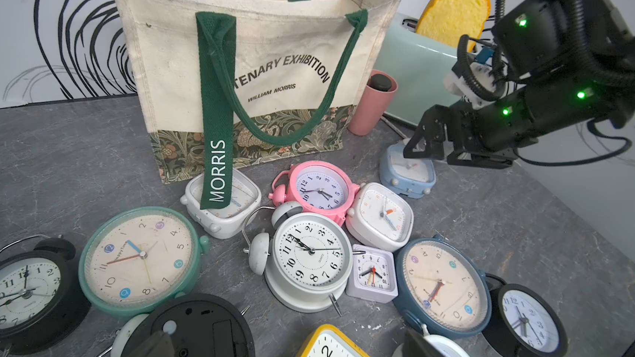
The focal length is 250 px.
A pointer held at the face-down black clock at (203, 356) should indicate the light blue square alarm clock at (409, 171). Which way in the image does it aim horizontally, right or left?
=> Right.
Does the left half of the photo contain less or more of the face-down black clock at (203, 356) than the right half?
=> More.
